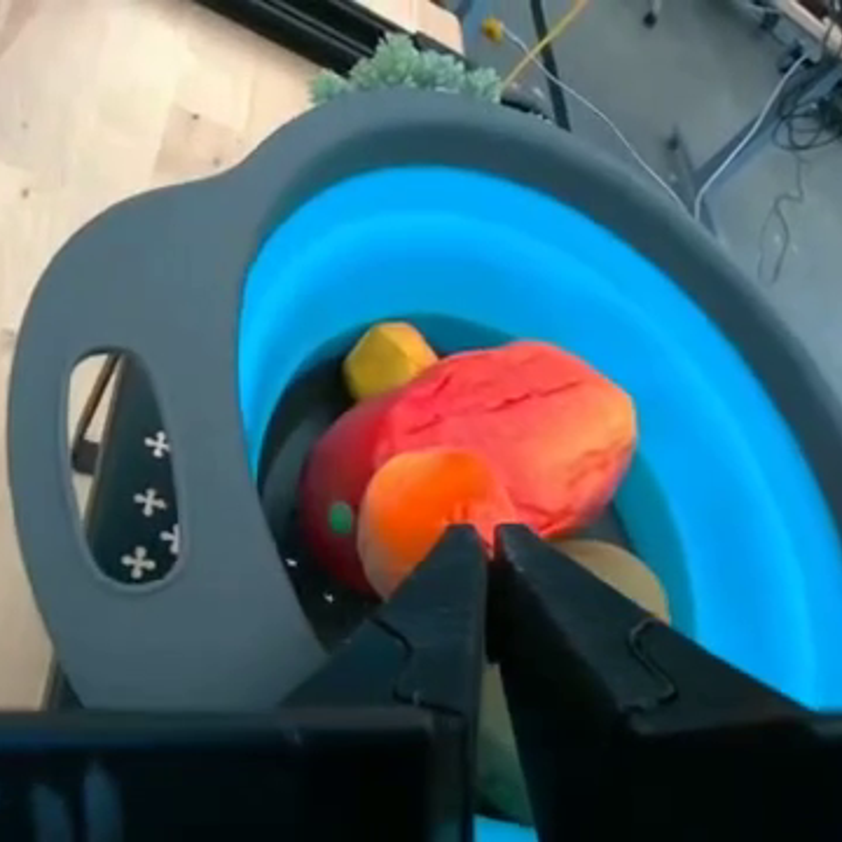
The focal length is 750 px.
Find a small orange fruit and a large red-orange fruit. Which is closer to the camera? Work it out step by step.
Small orange fruit: at (419, 508), depth ≈ 12.5 cm
Large red-orange fruit: at (506, 426), depth ≈ 16.8 cm
Depths: 12.5 < 16.8
Answer: small orange fruit
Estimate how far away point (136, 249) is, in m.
0.12
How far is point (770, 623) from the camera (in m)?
0.21
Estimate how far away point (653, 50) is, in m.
3.59
